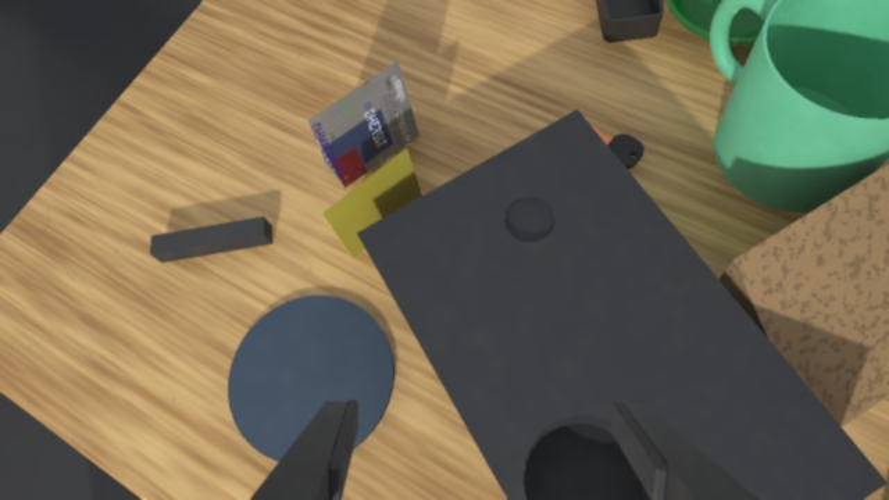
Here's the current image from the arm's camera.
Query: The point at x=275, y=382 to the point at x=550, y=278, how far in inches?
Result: 6
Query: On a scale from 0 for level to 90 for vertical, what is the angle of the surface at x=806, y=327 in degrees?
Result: 36
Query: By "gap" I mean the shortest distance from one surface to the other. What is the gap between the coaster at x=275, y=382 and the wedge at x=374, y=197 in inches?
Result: 1
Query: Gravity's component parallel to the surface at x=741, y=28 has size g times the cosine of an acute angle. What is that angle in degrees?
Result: 87
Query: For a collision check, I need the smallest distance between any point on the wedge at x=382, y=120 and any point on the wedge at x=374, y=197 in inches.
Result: 1
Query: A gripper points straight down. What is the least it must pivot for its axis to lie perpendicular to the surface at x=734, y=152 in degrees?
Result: 89
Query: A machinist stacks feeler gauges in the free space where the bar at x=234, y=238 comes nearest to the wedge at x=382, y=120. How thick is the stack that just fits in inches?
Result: 2
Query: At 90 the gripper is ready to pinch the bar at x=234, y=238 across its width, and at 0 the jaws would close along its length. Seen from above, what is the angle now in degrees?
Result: 7
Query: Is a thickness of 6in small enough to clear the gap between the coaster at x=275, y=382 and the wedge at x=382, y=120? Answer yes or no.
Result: no
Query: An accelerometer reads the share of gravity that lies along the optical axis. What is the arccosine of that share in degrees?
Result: 24
